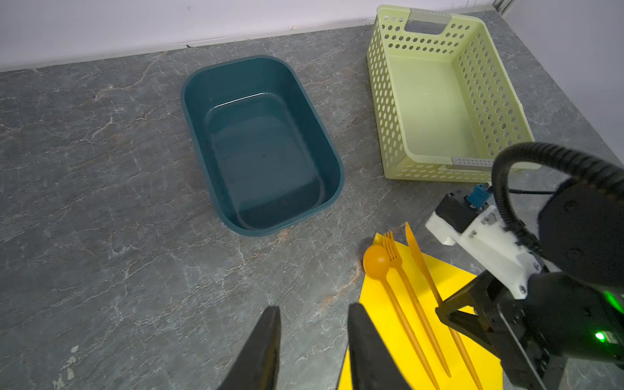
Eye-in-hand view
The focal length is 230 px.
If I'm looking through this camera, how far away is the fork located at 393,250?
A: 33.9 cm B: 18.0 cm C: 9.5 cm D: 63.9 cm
A
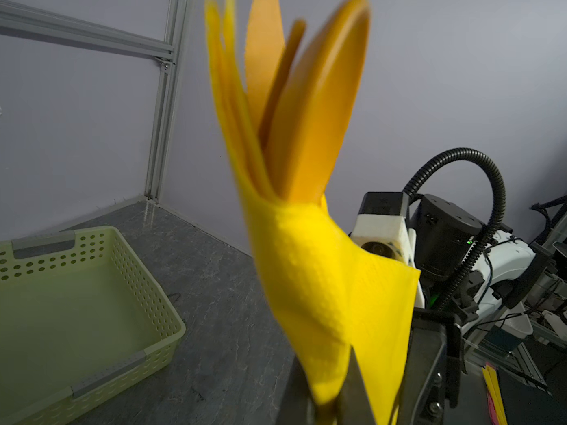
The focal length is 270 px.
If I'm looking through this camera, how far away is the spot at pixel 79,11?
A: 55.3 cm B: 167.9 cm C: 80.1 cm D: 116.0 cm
A
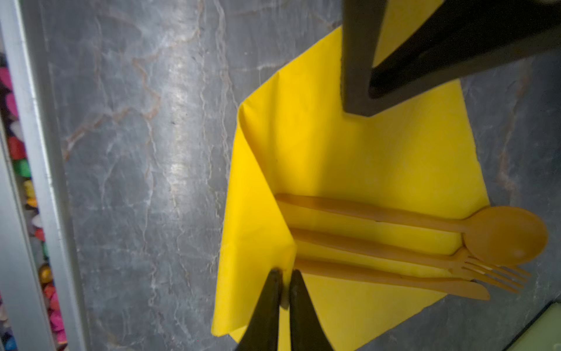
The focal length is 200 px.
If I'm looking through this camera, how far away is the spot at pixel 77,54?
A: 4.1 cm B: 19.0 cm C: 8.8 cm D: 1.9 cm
C
